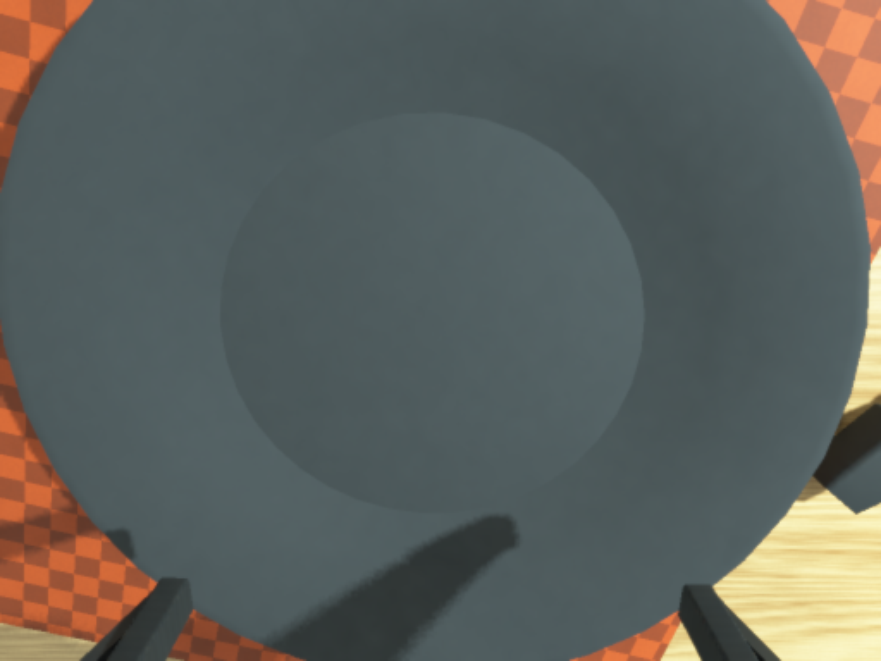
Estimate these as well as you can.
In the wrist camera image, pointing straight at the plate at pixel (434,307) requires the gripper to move up.
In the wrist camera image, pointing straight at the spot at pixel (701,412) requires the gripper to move up.
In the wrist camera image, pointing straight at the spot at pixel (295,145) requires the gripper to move up.
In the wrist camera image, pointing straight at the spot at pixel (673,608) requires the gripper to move down.
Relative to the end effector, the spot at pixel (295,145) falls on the left.
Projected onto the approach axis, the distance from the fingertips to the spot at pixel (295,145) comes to 44 mm.
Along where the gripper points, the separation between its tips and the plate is 46 mm.
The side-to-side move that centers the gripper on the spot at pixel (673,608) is 64 mm right.
